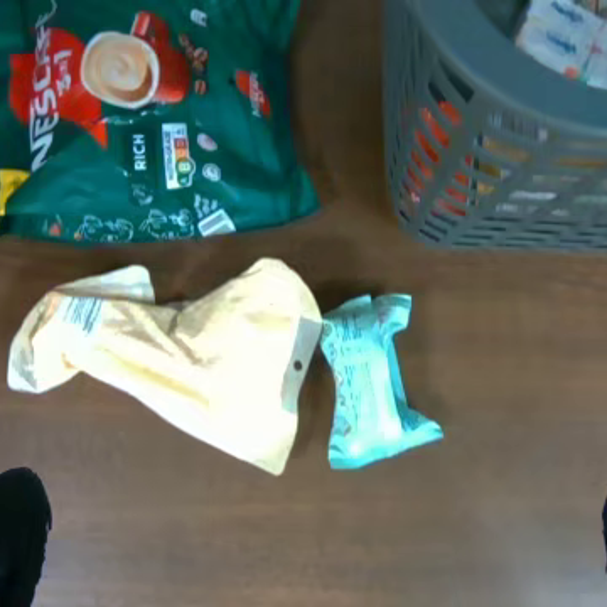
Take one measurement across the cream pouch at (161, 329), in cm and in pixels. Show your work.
Real size ~ 18.4 cm
Edge pixels: (48, 293), (304, 376)
Size in pixels = sqrt((304 - 48)**2 + (376 - 293)**2) = 269 px
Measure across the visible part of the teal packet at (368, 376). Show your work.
Real size ~ 11.5 cm
Edge pixels: (351, 300), (388, 458)
Size in pixels = sqrt((388 - 351)**2 + (458 - 300)**2) = 162 px
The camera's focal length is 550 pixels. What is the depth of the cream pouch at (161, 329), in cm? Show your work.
Depth = focal length * real size / size in pixels = 550 * 18.4 / 269 = 37.6 cm
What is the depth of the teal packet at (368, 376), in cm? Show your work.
Depth = focal length * real size / size in pixels = 550 * 11.5 / 162 = 39.0 cm
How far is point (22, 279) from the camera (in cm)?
41.1
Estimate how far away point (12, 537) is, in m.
0.084
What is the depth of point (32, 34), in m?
0.402
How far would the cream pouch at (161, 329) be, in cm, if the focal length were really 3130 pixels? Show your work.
Depth = focal length * real size / size in pixels = 3130 * 18.4 / 269 = 214.1 cm
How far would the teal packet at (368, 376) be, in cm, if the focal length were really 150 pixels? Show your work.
Depth = focal length * real size / size in pixels = 150 * 11.5 / 162 = 10.6 cm
